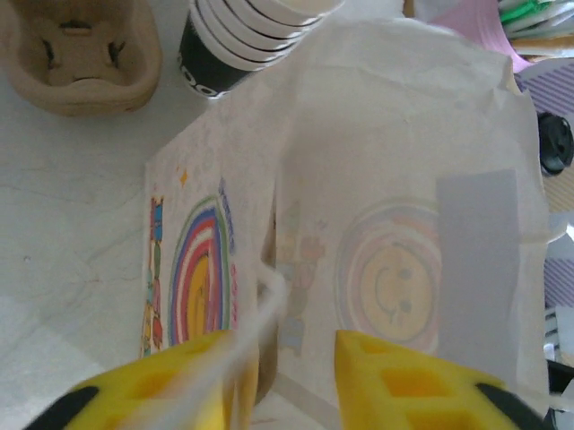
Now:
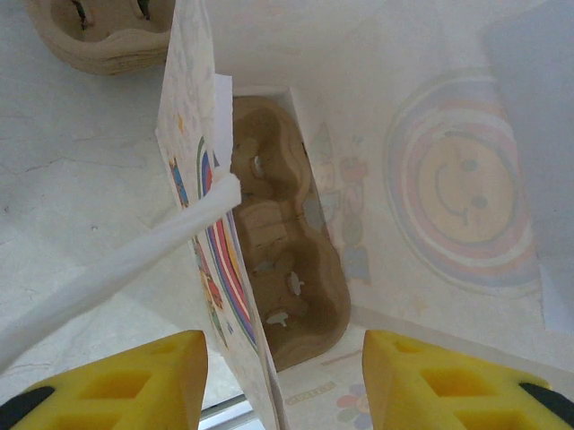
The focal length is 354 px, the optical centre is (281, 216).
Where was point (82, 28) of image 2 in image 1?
[49, 68]
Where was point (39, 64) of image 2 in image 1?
out of view
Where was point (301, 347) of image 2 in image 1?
hidden
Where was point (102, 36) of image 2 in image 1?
[68, 77]
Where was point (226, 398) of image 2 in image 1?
out of view
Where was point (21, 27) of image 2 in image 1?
out of view
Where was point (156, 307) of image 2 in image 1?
[80, 345]
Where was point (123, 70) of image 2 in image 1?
[83, 113]
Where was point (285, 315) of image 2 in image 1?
hidden
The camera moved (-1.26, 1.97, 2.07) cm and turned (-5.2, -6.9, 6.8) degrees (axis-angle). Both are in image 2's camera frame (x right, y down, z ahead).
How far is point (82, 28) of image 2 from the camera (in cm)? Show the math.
In image 1: (49, 68)
Lens distortion: small
Corrected for the turn = (49, 68) rotated by (5.2, 6.9, -6.8) degrees = (82, 67)
Parallax in y = 67 - 28 = 39 px
Pixels from centre = 67 - 216 = -149 px
Depth = (focal length × move down - pixels from centre × move ahead) / parallax = (354 × 1.97 - (-149) × 2.07) / 39 = (697.38 - (-308.43)) / 39 = 1005.81 / 39 = 25.8 cm
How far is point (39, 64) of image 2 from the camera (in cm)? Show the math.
In image 1: out of view, so can't triangulate
Depth by eye ≈ 27.3 cm
